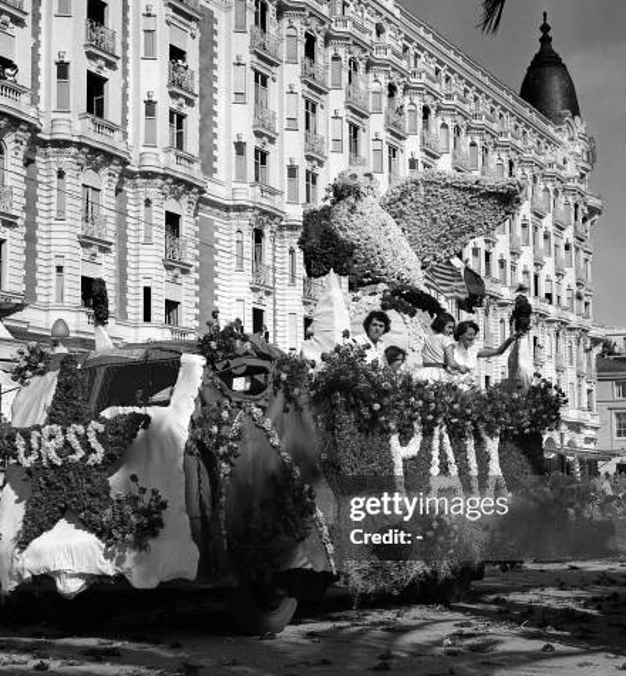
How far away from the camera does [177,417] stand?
837 cm

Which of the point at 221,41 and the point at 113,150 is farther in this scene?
the point at 221,41

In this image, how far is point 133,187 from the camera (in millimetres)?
42386

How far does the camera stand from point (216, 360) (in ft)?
28.7

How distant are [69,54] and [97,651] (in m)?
33.5

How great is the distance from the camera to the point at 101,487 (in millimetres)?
8323

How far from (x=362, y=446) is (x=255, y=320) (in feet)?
131

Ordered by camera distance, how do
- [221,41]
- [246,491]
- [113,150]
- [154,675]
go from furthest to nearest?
[221,41]
[113,150]
[246,491]
[154,675]

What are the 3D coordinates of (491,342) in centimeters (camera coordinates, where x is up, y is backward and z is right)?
(-26, -6972, 1052)

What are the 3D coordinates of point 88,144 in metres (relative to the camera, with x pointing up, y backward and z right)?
(6.37, -38.86, -7.38)

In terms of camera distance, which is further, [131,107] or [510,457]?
[131,107]

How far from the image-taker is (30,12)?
3760cm

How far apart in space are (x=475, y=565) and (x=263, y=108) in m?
40.7

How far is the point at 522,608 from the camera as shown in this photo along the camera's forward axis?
1085 centimetres

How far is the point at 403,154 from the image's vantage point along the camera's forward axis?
6099cm

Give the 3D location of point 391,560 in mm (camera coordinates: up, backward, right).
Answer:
(-1784, -9437, 635)

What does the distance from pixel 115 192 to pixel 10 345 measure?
58.0 feet

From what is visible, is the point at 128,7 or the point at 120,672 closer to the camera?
the point at 120,672

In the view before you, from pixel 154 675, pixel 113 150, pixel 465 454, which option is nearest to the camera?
pixel 154 675

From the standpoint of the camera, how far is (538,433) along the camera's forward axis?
36.2ft

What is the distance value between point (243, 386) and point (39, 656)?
103 inches

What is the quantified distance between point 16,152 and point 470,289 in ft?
89.2

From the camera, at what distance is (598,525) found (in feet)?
40.6
